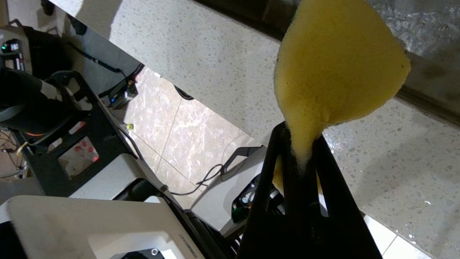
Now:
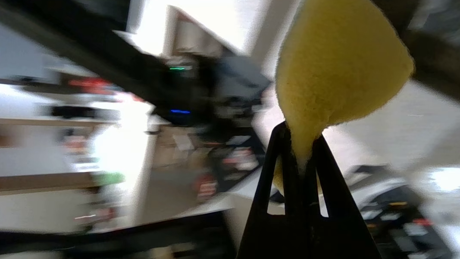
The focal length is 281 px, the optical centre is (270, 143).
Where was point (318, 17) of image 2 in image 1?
moved
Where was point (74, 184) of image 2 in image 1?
out of view
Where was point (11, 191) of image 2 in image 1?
out of view
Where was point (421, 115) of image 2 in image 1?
hidden
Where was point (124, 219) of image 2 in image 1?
out of view
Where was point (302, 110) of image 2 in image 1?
moved
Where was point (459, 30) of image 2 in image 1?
hidden
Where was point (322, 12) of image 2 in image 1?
moved
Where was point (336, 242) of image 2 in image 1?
on the gripper
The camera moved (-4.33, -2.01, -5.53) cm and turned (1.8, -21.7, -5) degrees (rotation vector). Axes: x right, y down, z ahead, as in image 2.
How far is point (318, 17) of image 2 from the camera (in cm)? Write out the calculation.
In image 1: it moved, so can't triangulate
Depth by eye ≈ 10.1 cm
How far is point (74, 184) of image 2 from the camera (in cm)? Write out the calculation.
In image 1: out of view, so can't triangulate
Depth by eye ≈ 300.7 cm
